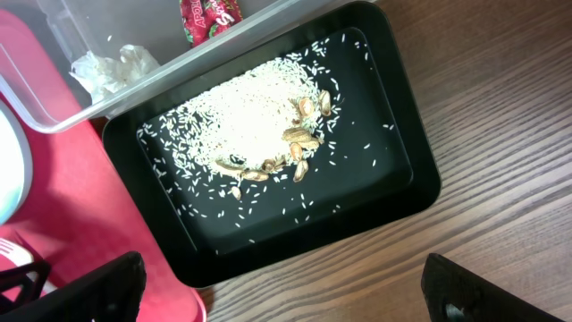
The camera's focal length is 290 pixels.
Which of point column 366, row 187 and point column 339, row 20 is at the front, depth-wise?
I'd say point column 339, row 20.
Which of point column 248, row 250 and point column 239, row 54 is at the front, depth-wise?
I'd say point column 239, row 54.
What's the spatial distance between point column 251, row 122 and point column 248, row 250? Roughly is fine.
Estimated: 139 mm.
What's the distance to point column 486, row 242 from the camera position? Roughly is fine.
It's 301 mm away.
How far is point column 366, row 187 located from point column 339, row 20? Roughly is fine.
I get 160 mm.
